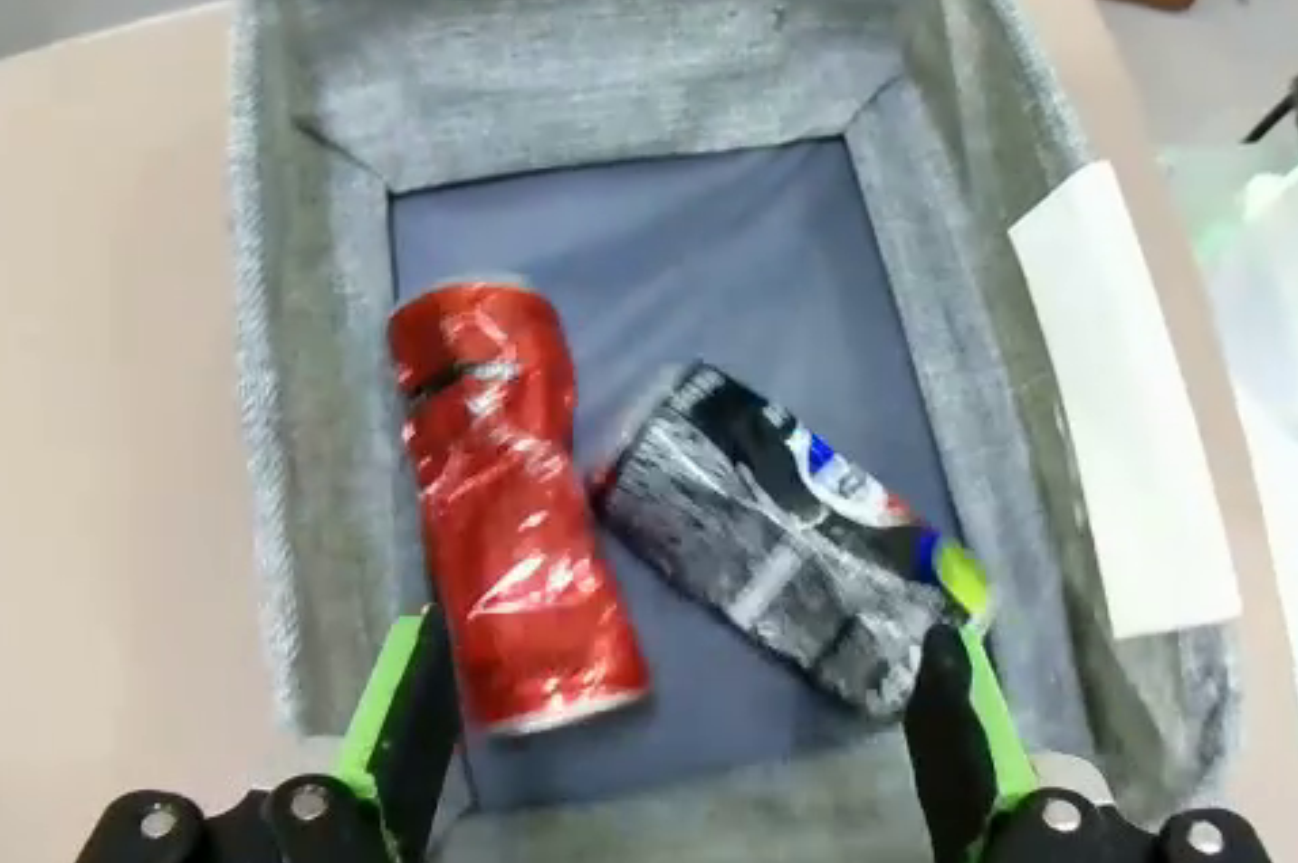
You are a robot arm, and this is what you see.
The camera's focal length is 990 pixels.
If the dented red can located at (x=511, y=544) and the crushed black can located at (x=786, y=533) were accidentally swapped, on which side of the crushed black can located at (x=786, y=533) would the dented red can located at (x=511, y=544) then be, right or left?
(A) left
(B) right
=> B
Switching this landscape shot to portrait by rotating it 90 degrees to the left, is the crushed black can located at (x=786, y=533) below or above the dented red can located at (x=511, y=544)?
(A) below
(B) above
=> B
